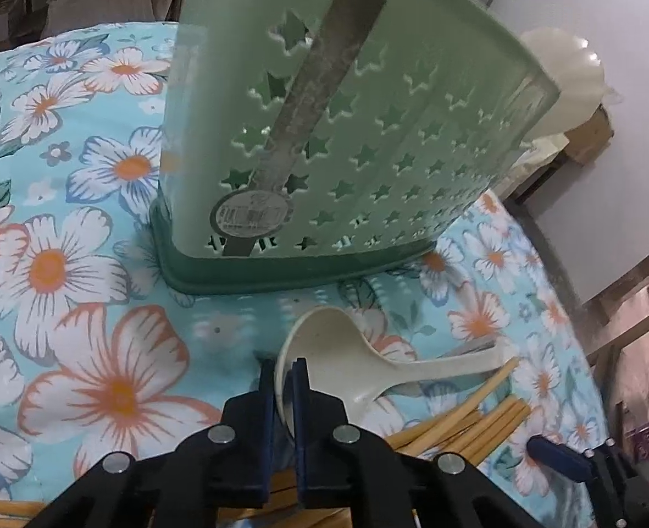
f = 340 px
Tell me the distance between the point at [250, 295] and the point at [566, 383]. Report lengths in cm. Roughly is fine. Tell me briefly. Just about 26 centimeters.
the depth at the point at [305, 122], in cm? Roughly is fine. Tell me briefly. 8 centimeters, roughly.
Depth to the point at [250, 295], please. Report lengths in cm. Roughly is fine. Tell me briefly. 14 centimeters or so.
What's the camera depth reading for the point at [319, 297], in cm? Roughly is fine. Tell me briefly. Roughly 16 centimeters from the viewpoint.
Tell me how far into the scene the point at [566, 383] sits, measured from the camera. Report lengths in cm. Roughly is fine. Answer in a sentence. Its depth is about 21 centimeters.
The point at [319, 297] to the point at [305, 122], how far, in cm? Roughly is fine. Tell me briefly. roughly 9 centimeters
Guess how far the point at [322, 318] is from the lens. Report lengths in cm. Roughly is fine. Tell me briefly. Depth: 13 centimeters.
Let me know the depth of the point at [123, 57]. Report lengths in cm. Roughly is fine. Tell me briefly. 19 centimeters, roughly.
